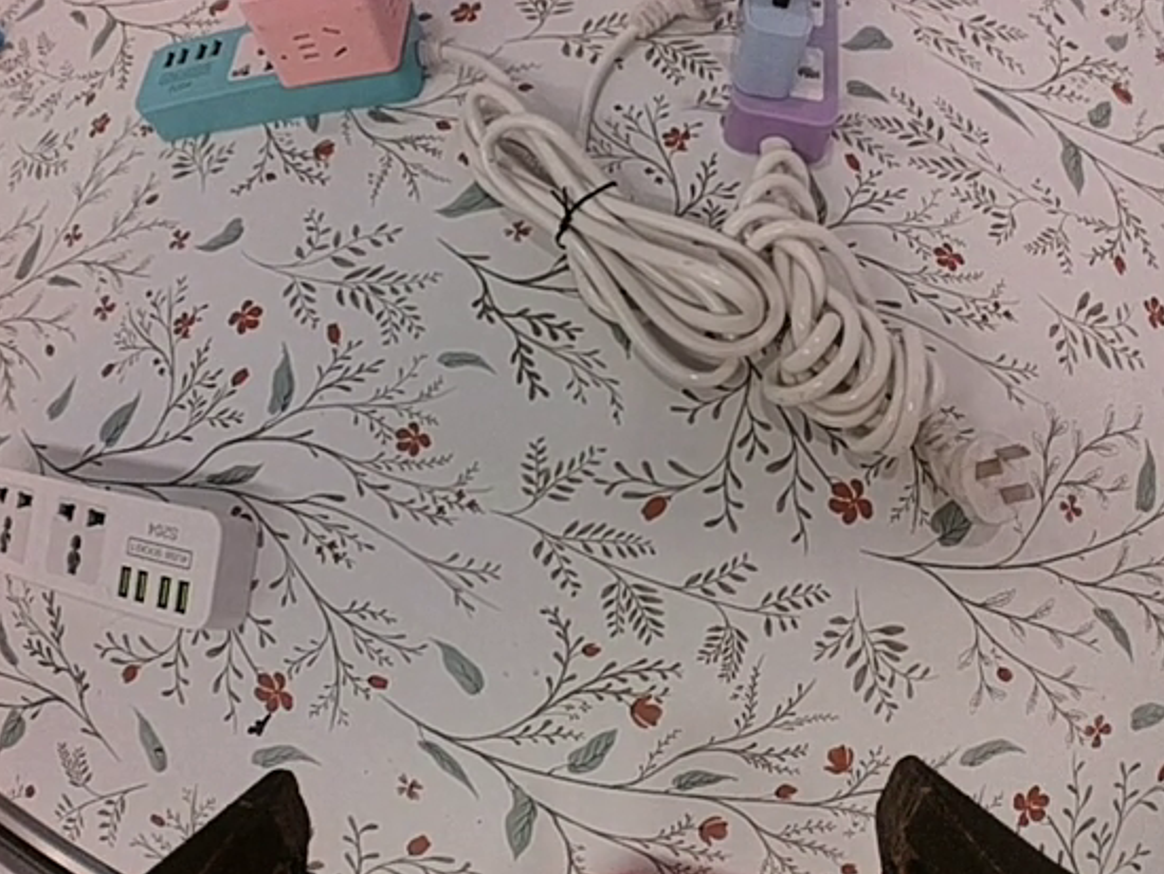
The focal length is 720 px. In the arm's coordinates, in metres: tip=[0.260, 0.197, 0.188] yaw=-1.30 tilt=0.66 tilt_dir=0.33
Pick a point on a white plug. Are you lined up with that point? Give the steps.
White plug: at (159, 561)
Where the gripper would land, going straight down: (614, 682)
Gap right in the picture: about -0.181 m
Gap up in the picture: about 0.045 m
Picture right, in the arm's axes = (cos(yaw), sin(yaw)) = (cos(-1.30), sin(-1.30)) = (0.267, -0.964)
Picture up, in the arm's axes = (-sin(yaw), cos(yaw)) = (0.964, 0.267)
Move = gap right * picture right + gap up * picture up = -0.181 * (0.267, -0.964) + 0.045 * (0.964, 0.267) = (-0.005, 0.186) m
Goal = tip + move = (0.260, 0.197) + (-0.005, 0.186) = (0.255, 0.383) m
Length of the move = sqrt((-0.005)^2 + 0.186^2) = 0.186 m
Lined up (within 0.02 m)? 0.186 >= 0.02, so no
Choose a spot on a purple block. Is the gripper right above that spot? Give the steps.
Purple block: at (807, 121)
Where the gripper would land, going straight down: (614, 682)
Gap right in the picture: about 0.092 m
Gap up in the picture: about 0.228 m
Picture right, in the arm's axes = (cos(yaw), sin(yaw)) = (cos(-1.30), sin(-1.30)) = (0.267, -0.964)
Picture up, in the arm's axes = (-sin(yaw), cos(yaw)) = (0.964, 0.267)
Move = gap right * picture right + gap up * picture up = 0.092 * (0.267, -0.964) + 0.228 * (0.964, 0.267) = (0.244, -0.028) m
Goal = tip + move = (0.260, 0.197) + (0.244, -0.028) = (0.504, 0.169) m
Length of the move = sqrt(0.244^2 + (-0.028)^2) = 0.246 m
Lined up (within 0.02 m)? 0.246 >= 0.02, so no
